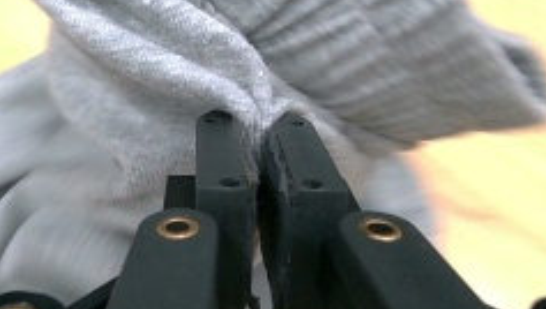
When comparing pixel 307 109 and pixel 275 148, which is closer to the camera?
pixel 275 148

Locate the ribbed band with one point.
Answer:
[256, 134]

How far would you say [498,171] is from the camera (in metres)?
0.265

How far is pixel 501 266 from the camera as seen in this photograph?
0.781 feet

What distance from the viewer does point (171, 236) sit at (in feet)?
0.232

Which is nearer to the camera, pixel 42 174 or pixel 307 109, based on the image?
pixel 307 109

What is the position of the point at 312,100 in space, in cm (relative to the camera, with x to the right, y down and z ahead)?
(1.1, -1.6, 15.3)

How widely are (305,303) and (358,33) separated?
0.273 feet

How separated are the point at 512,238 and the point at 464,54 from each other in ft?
0.495

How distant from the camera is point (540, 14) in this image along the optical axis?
0.333m

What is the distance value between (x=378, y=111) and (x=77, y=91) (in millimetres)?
89

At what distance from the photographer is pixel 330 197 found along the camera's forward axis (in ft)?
0.270

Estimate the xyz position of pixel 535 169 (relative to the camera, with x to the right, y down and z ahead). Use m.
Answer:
(0.130, 0.007, 0.269)

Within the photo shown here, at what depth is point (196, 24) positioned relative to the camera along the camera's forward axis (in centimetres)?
11.7

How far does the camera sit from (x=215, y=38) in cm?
11.7

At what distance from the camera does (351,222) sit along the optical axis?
0.078 m

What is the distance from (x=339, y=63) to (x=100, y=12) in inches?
2.70

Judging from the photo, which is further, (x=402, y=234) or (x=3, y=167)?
(x=3, y=167)
